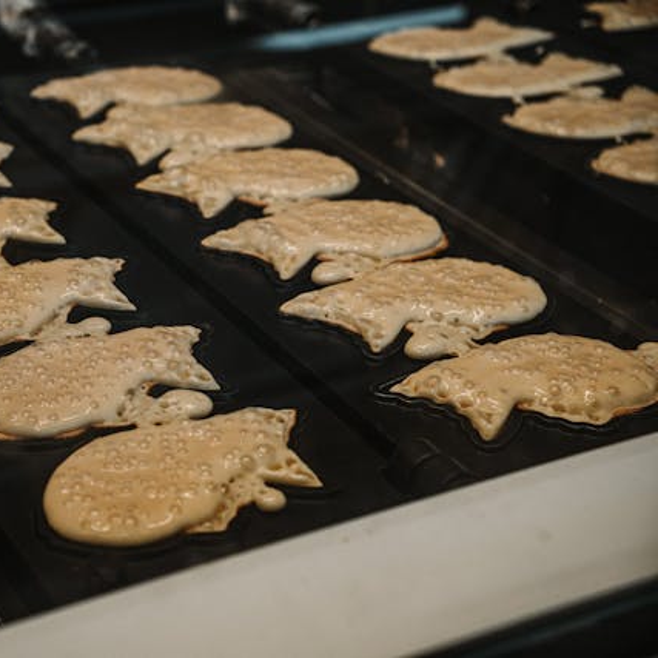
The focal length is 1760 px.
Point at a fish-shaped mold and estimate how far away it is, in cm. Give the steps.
Position in the image: (176, 478)
Edge pixels: (43, 506), (290, 450)
Size in pixels = √((290 - 43)² + (506 - 450)²) = 253 px
True size ≈ 12.5 cm
Depth = focal length · true size / size in pixels = 1760 · 12.5 / 253 = 87.0 cm
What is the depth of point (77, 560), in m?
0.83
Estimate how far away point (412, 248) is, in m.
1.10
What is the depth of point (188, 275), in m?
1.07
